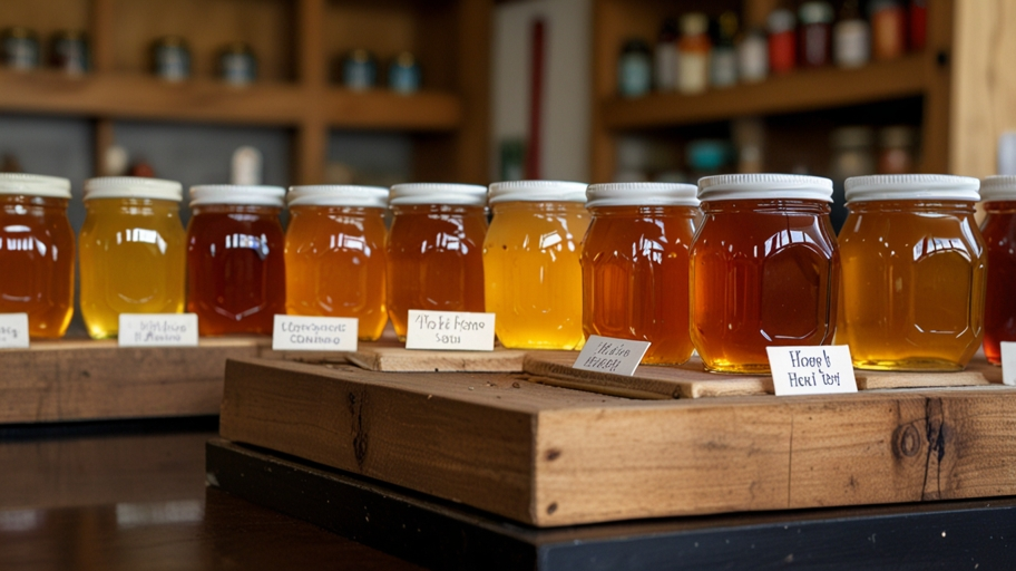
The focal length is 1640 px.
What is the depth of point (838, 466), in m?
0.899
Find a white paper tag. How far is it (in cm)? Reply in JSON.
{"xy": [811, 369], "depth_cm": 95.0}
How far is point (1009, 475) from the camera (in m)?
0.943
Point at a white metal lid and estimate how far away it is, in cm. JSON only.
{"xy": [911, 187], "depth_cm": 101.7}
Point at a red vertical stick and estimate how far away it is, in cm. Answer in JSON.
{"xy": [536, 102], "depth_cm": 311.3}
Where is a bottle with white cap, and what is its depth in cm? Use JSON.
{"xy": [762, 268], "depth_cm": 97.9}
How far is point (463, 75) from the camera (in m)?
3.152
